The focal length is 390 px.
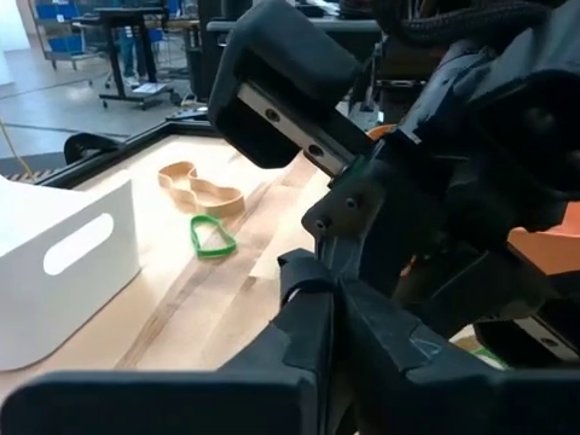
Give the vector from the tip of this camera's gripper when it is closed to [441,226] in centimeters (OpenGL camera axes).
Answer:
(3.6, 1.7, -1.6)

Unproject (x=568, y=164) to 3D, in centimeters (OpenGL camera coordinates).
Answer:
(8.0, 1.5, -11.0)

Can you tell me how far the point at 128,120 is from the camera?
3675 millimetres

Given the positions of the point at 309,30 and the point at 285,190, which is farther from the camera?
the point at 285,190

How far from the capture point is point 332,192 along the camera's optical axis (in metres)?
0.13

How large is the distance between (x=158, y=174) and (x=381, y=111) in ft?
1.03

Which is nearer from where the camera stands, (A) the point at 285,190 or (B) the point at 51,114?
(A) the point at 285,190

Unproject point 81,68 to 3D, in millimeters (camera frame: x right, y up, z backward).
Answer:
(-2683, 1922, -5080)

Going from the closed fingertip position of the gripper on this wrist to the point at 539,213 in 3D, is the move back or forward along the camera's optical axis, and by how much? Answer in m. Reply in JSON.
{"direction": "forward", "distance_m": 0.018}

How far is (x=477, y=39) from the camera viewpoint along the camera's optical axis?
5.60 inches

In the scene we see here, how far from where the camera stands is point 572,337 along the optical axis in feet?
0.44

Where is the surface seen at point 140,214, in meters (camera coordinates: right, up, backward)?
(-0.154, 0.003, -0.409)

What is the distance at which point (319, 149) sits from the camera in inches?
5.75

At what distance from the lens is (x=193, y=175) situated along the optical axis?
476 mm

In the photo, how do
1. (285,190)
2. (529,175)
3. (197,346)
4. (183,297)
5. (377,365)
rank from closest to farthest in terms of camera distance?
(377,365) → (529,175) → (197,346) → (183,297) → (285,190)

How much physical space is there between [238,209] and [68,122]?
3.92 metres

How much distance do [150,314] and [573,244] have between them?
29.7 cm

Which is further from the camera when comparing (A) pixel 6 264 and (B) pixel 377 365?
(A) pixel 6 264

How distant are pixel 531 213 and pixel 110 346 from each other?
24.7 centimetres

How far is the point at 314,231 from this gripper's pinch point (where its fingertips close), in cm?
4.5

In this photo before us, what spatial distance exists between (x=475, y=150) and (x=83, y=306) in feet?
0.84

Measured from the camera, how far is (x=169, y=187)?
1.491 feet

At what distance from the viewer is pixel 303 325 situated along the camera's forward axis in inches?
2.86

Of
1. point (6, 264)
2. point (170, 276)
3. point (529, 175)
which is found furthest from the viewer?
point (170, 276)

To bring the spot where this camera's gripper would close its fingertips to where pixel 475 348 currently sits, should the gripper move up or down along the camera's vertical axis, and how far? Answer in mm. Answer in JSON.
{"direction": "down", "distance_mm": 59}

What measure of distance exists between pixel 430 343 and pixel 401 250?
0.197ft

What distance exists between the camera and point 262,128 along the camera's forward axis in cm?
15.6
